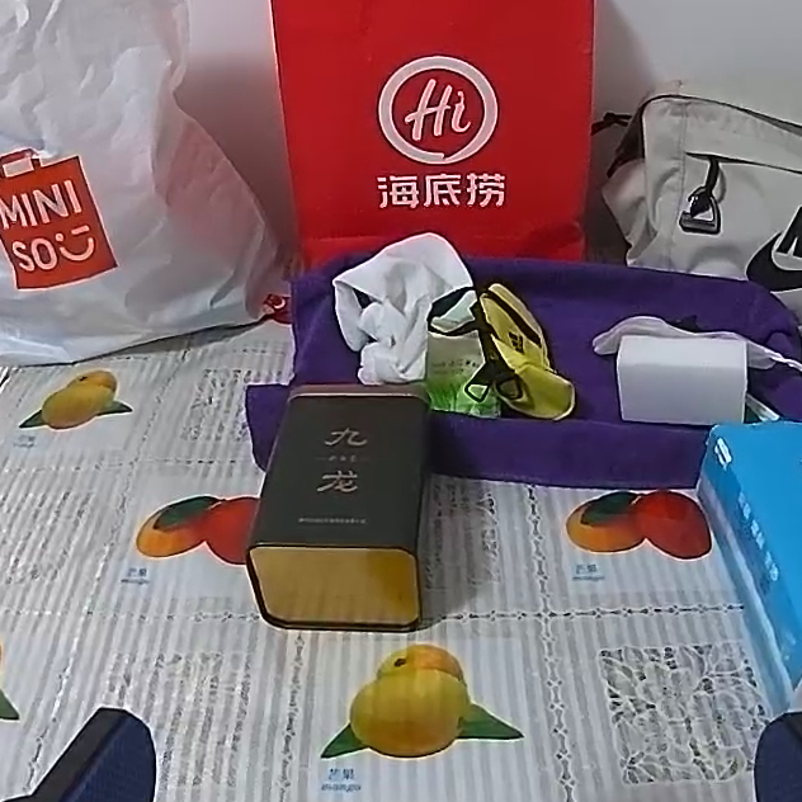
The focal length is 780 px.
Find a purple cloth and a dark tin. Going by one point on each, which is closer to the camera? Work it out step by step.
Purple cloth: pixel (533, 440), depth ≈ 44.3 cm
Dark tin: pixel (343, 517), depth ≈ 35.2 cm
Depths: 35.2 < 44.3
Closer to the camera: dark tin
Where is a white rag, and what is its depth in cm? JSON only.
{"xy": [400, 301], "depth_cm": 52.5}
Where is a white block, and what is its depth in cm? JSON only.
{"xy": [679, 380], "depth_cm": 45.7}
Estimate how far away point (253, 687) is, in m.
0.359
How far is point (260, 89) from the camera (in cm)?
59.4
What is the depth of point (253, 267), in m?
0.570
